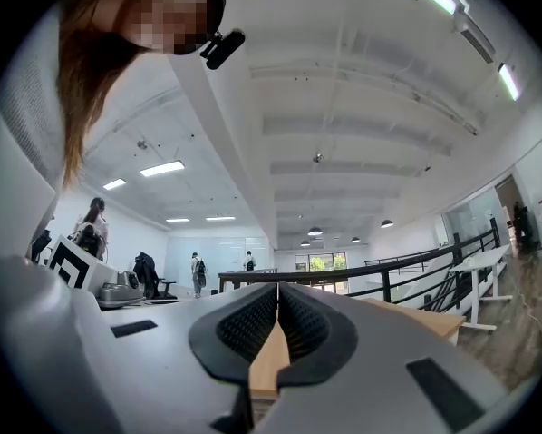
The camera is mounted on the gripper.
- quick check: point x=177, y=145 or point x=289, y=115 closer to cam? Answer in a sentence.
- Of point x=177, y=145 and point x=289, y=115, the camera is closer to point x=289, y=115.
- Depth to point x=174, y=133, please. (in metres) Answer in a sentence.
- Measured from the camera, point x=174, y=133 is 2.55 m away.
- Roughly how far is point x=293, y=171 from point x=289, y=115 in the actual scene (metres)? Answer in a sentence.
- Taking depth into account, point x=293, y=171 and point x=289, y=115 are 1.70 m apart.
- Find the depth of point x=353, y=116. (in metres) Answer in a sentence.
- The range from the camera to point x=353, y=116 is 2.19 m.
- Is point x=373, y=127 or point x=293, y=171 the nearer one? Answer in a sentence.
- Of point x=373, y=127 and point x=293, y=171, the camera is closer to point x=373, y=127.
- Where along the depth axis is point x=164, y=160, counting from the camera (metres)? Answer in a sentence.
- The z-distance from the camera to point x=164, y=160 is 3.25 m.
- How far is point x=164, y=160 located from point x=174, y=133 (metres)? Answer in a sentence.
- The distance from point x=164, y=160 to point x=174, y=133 is 1.12 m.
